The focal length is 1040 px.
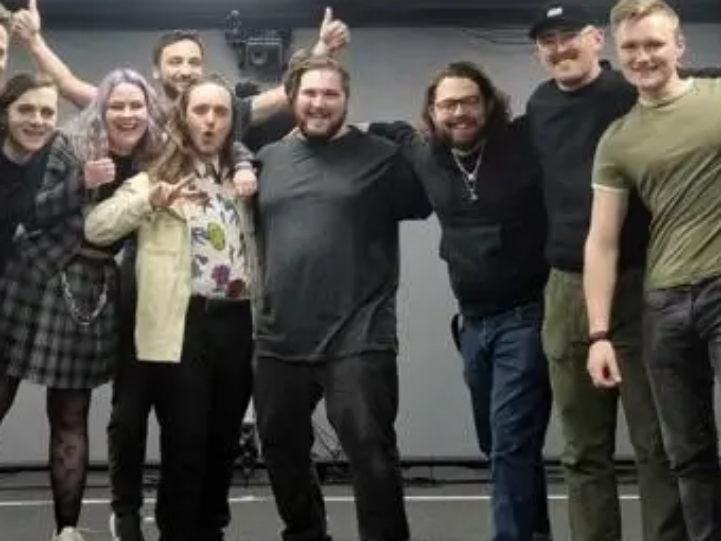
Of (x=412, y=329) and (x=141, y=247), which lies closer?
(x=141, y=247)

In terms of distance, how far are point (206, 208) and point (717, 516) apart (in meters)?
1.56

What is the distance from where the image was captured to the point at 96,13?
5409 millimetres

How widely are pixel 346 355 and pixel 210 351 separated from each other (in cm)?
41

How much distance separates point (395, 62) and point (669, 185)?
344cm

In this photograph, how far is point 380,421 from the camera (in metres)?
2.79

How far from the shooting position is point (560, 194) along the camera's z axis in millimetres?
2593

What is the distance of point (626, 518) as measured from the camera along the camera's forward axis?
417 centimetres

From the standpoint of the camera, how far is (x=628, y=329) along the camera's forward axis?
251cm

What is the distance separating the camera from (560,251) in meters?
2.58

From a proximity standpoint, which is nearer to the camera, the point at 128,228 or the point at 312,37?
the point at 128,228

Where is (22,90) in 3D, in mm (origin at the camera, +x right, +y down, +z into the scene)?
(-891, -474, 2783)

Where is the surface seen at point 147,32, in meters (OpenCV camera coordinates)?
(-1.13, -1.26, 5.59)

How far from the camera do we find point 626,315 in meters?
2.50

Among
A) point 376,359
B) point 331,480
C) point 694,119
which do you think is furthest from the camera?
point 331,480

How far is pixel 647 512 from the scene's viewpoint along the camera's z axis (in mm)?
2557

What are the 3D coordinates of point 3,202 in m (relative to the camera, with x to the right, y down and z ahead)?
(-0.94, -0.18, 2.78)

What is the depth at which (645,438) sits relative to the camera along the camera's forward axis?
8.29 feet

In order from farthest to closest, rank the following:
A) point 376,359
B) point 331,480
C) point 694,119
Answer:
point 331,480, point 376,359, point 694,119

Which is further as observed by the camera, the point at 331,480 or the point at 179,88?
the point at 331,480

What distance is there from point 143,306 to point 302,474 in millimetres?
659

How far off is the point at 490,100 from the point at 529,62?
2985 mm

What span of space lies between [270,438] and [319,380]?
0.72 feet
